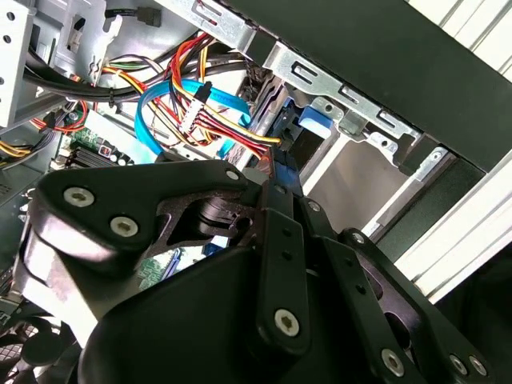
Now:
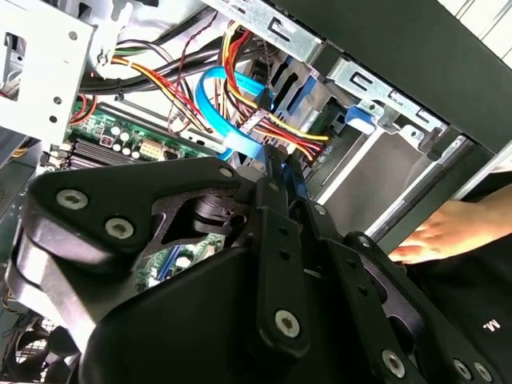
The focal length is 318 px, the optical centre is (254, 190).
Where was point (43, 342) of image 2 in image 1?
[19, 347]
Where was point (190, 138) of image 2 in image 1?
[187, 156]
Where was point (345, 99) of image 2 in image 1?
[301, 100]
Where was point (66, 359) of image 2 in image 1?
[35, 369]
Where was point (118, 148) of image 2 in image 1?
[114, 159]
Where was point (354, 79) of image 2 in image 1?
[294, 70]
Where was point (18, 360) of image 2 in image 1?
out of view
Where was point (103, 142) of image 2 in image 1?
[102, 152]
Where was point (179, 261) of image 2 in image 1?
hidden
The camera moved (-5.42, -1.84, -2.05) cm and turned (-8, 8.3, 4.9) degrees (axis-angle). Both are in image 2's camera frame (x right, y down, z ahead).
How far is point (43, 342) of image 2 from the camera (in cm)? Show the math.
In image 1: (19, 347)
Lens distortion: small
Corrected for the turn = (19, 347) rotated by (8, -8.3, -4.9) degrees = (-28, 332)
Shift in x = -28 - 43 = -71 px
Pixels from centre = -28 - 254 = -282 px
Depth = (focal length * move right - pixels from centre * move ahead) / shift = (318 * (-5.42) - (-282) * (-2.05)) / (-71) = (-1723.56 - 578.1) / (-71) = -2301.66 / (-71) = 32.4 cm
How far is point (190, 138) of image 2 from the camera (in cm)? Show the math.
In image 1: (187, 156)
Lens distortion: small
Corrected for the turn = (187, 156) rotated by (8, -8.3, -4.9) degrees = (130, 116)
Shift in x = 130 - 190 = -60 px
Pixels from centre = 130 - 254 = -124 px
Depth = (focal length * move right - pixels from centre * move ahead) / shift = (318 * (-5.42) - (-124) * (-2.05)) / (-60) = (-1723.56 - 254.2) / (-60) = -1977.76 / (-60) = 33.0 cm
